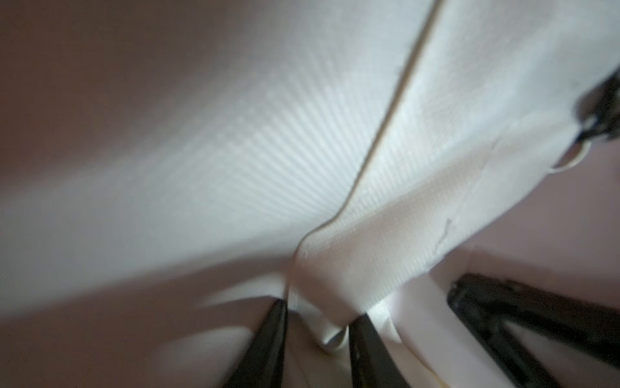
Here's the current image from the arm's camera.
1. For this photo, is point [544, 87] or point [345, 356] closer to the camera?
point [544, 87]
2. For this photo, is point [393, 344] or point [523, 107] closer to the camera?
point [523, 107]
3. From point [494, 138], how far is point [393, 344]?
13.4 centimeters
4. Give me the range from the camera to point [373, 344].
6.9 centimeters
5. Let me know the depth of point [521, 76].
5.8 centimeters
6. What's the distance from my viewpoint to point [494, 138]?
6.5 centimeters
7. For the log: distance between point [521, 76] and point [523, 107]?
1.0 centimeters
